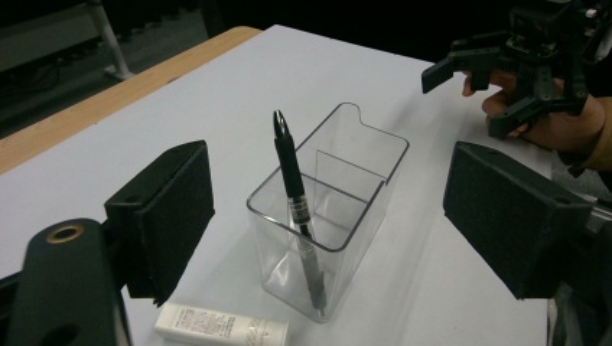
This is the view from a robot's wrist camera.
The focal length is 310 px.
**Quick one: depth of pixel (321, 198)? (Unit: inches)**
8.4 in

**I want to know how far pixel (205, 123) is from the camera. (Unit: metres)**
0.399 m

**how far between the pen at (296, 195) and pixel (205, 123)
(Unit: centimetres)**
24.9 cm

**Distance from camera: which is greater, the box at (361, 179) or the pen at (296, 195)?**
The box

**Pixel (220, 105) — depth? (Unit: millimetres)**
428 mm

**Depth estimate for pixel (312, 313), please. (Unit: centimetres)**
22.1 cm

